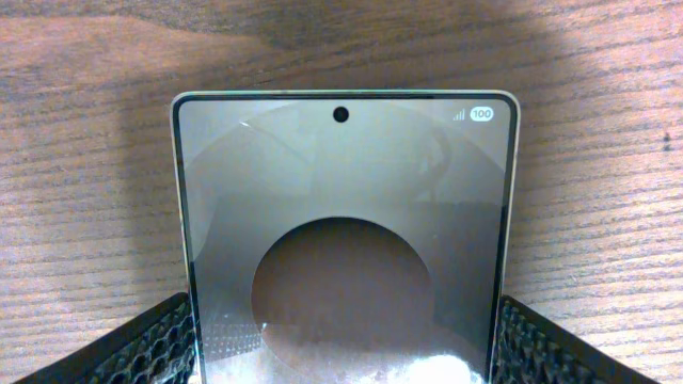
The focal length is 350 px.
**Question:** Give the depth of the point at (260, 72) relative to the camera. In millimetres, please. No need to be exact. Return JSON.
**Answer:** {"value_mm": 82}

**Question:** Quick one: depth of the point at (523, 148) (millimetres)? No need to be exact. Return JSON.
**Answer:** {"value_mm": 85}

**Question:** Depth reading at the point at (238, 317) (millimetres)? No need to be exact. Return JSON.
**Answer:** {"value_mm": 89}

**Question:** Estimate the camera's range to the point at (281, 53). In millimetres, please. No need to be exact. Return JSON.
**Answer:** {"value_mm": 81}

